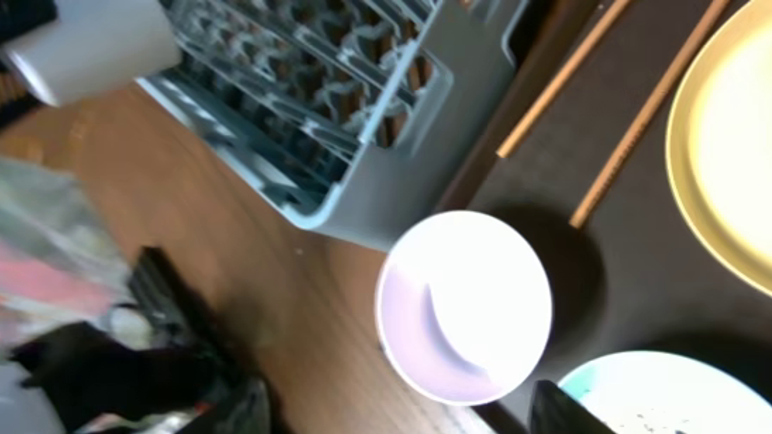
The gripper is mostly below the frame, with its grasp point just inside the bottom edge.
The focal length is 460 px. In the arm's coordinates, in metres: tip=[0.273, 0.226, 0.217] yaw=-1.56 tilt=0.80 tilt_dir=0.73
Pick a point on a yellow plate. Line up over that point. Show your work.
Yellow plate: pixel (758, 119)
Going straight down, the gripper lands at: (603, 352)
Gap right in the image ≈ 0.085 m
Gap up in the image ≈ 0.127 m
Image right, in the arm's axes = (cos(yaw), sin(yaw)) = (cos(-1.56), sin(-1.56)) = (0.011, -1.000)
Image up, in the arm's axes = (-sin(yaw), cos(yaw)) = (1.000, 0.011)
Move = gap right · image right + gap up · image up = 0.085 · (0.011, -1.000) + 0.127 · (1.000, 0.011) = (0.128, -0.084) m
Goal = tip + move = (0.273, 0.226) + (0.128, -0.084) = (0.401, 0.142) m
Distance to move = √(0.128² + (-0.084)²) = 0.153 m
Already lined up (within 0.02 m)? 0.153 ≥ 0.02, so no
